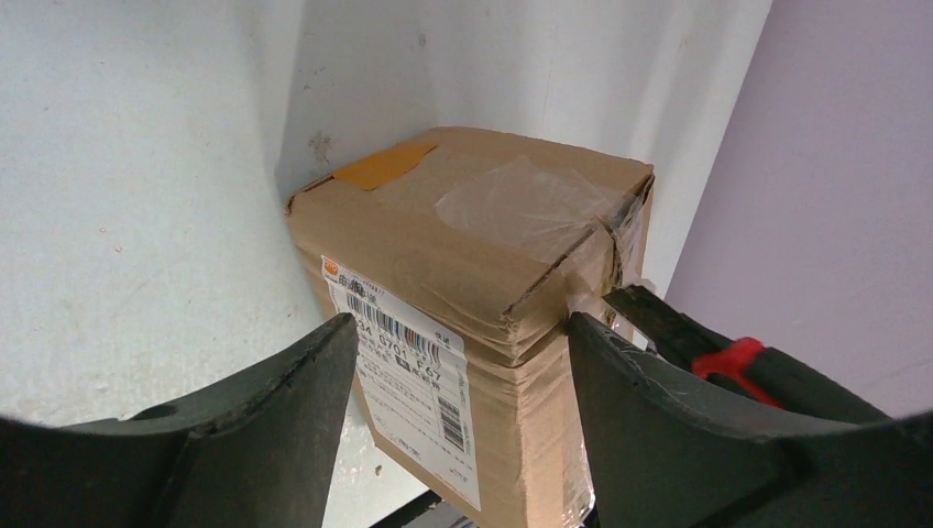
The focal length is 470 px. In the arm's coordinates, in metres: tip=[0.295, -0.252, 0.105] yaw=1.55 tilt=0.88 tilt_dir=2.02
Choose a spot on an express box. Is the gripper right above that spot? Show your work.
Express box: pixel (473, 231)
Where the gripper would land: (462, 321)
Offset right in the picture ≈ 0.019 m
Offset up in the picture ≈ 0.019 m
Picture right, in the arm's axes = (cos(yaw), sin(yaw)) = (cos(1.55), sin(1.55)) = (0.021, 1.000)
Picture up, in the arm's axes = (-sin(yaw), cos(yaw)) = (-1.000, 0.021)
Move = offset right × picture right + offset up × picture up = 0.019 × (0.021, 1.000) + 0.019 × (-1.000, 0.021) = (-0.019, 0.019) m
Goal = tip + move = (0.295, -0.252) + (-0.019, 0.019) = (0.276, -0.233) m
Length of the move = √((-0.019)² + 0.019²) = 0.027 m
Lined up (within 0.02 m)? 0.027 ≥ 0.02, so no
